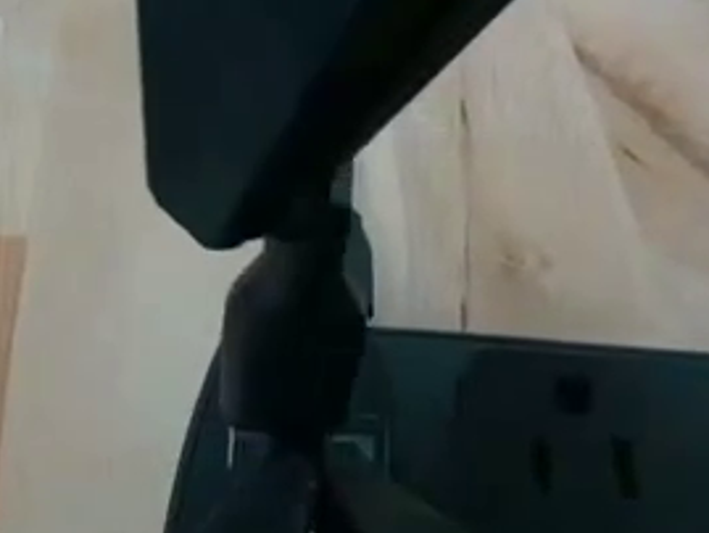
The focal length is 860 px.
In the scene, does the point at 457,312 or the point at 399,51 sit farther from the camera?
the point at 457,312

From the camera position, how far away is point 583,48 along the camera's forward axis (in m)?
0.247

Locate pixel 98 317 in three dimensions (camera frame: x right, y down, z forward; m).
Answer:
(-0.055, 0.011, 0.177)

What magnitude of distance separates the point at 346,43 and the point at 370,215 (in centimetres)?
13.9

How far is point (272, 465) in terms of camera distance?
96 mm

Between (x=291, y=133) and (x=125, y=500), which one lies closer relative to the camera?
(x=291, y=133)

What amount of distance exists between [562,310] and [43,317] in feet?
0.366

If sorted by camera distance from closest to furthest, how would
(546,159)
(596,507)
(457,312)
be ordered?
(596,507)
(457,312)
(546,159)

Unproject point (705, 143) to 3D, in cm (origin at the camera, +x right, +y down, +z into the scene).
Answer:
(8.5, -3.0, 22.9)

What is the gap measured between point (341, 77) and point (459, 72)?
176 mm

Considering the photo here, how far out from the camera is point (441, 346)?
14.8cm

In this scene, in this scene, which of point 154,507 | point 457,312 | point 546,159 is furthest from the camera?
point 546,159

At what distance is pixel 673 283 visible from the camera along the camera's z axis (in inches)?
7.86

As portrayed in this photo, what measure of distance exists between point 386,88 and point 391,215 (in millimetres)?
132

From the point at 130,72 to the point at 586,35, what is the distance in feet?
0.411

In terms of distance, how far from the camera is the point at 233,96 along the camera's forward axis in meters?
0.070

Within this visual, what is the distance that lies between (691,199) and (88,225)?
0.142 metres

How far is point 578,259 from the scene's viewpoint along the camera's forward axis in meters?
0.201

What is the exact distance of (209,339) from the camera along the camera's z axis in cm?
17.7

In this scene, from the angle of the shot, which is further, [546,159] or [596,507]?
[546,159]

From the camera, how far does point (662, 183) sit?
21.9 centimetres

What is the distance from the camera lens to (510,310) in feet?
0.624

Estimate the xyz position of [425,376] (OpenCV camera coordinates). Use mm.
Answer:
(11, 18, 143)
